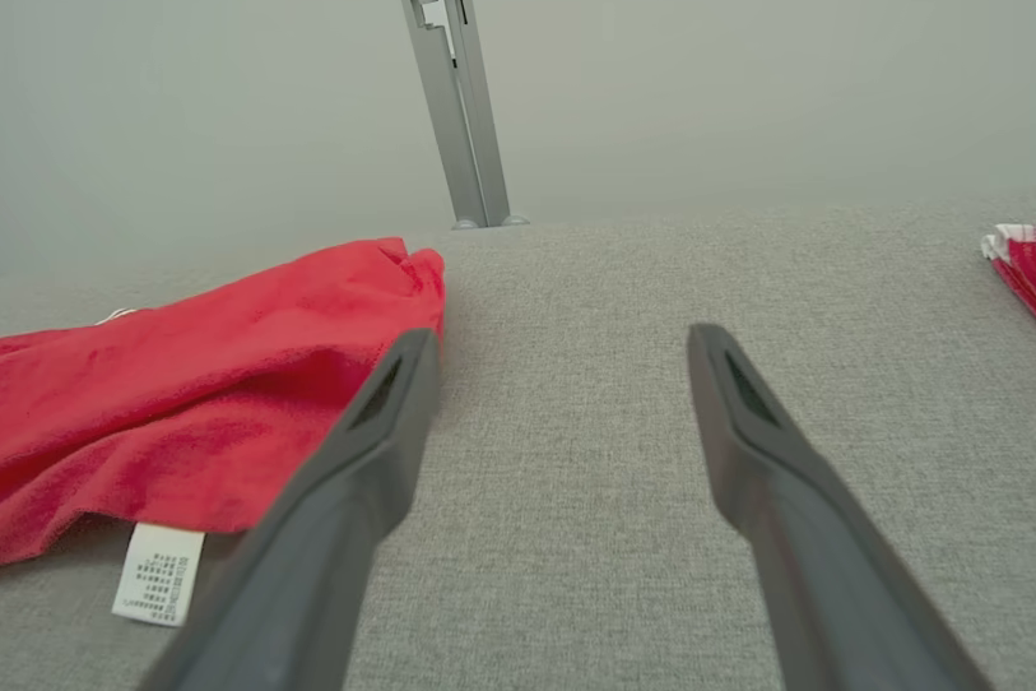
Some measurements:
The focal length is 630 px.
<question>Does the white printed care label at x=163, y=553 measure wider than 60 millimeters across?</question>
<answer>no</answer>
